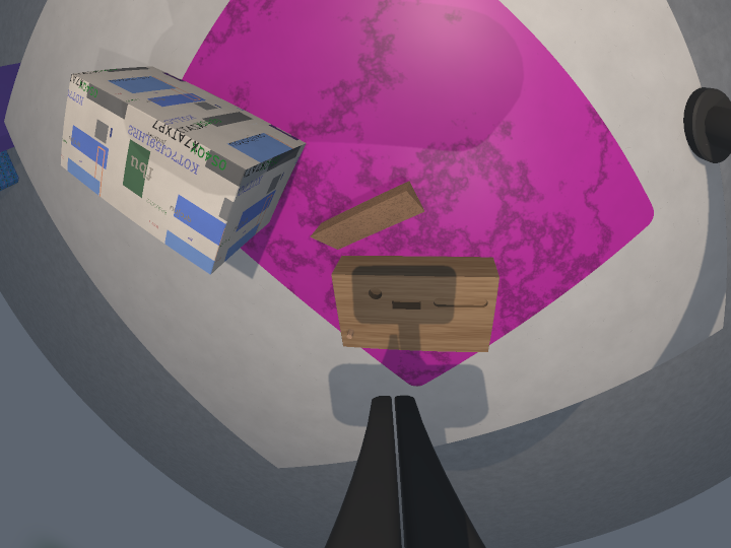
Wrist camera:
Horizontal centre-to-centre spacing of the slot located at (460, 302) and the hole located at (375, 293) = 9.4 cm
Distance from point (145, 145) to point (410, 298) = 30.5 cm
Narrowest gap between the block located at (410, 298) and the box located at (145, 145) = 9.9 cm
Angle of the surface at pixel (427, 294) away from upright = 89°
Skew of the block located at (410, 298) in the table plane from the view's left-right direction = 5°
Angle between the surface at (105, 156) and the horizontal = 0°
